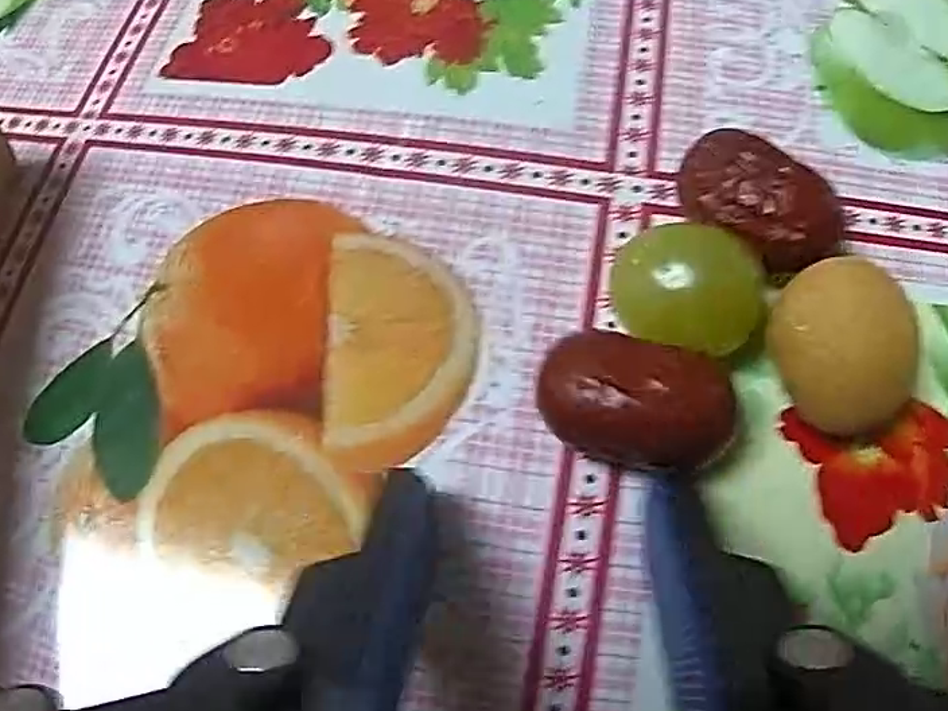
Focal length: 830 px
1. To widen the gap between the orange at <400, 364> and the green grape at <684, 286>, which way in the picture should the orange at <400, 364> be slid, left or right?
left
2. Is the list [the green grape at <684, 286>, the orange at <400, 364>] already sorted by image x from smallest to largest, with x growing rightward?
no
